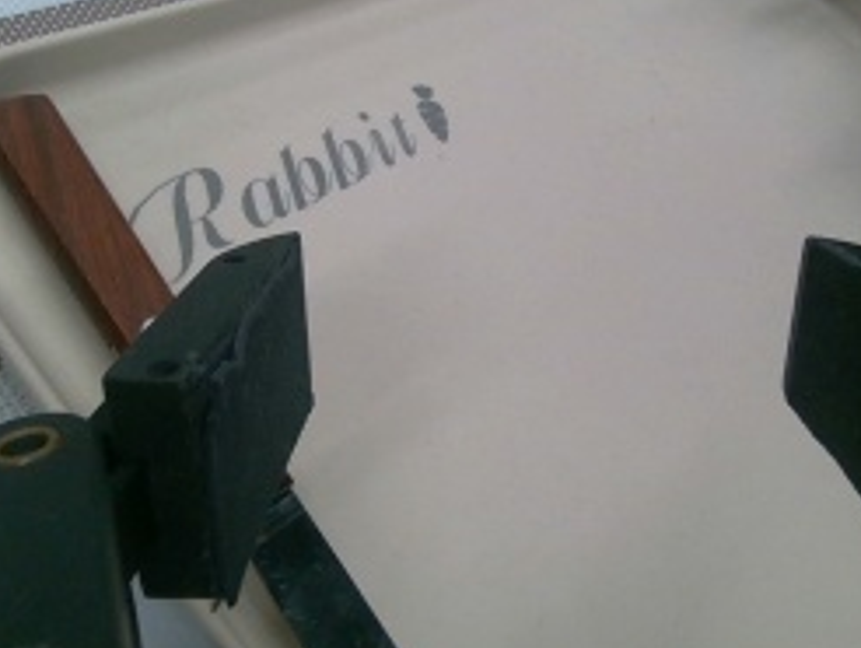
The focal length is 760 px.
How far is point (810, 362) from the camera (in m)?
0.101
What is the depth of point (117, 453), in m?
0.069
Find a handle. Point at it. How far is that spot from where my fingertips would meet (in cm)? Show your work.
Where the fingertips would meet: pixel (540, 290), depth ≈ 11.2 cm
Handle: pixel (68, 211), depth ≈ 14.6 cm
Forward = object depth - fingertip depth = 14.6 - 11.2 = 3.4 cm
Right of the fingertips ≈ -8.8 cm
Down from the fingertips ≈ -1.4 cm
Straight-line distance = sqrt(forward^2 + right^2 + down^2) = sqrt(3.4^2 + (-8.8)^2 + (-1.4)^2) = 9.5 cm
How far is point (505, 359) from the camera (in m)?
0.185
